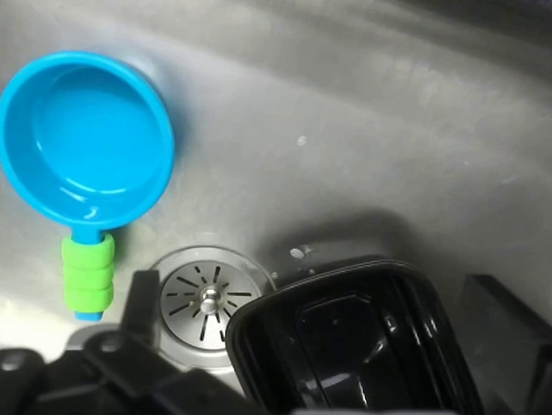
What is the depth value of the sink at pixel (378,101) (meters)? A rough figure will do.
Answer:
About 0.37 meters
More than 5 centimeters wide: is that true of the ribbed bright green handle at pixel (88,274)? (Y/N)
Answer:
N
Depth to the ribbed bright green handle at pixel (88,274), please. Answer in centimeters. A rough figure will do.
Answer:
About 40 centimeters
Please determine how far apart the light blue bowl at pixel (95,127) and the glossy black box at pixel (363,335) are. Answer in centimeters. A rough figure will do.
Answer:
About 25 centimeters
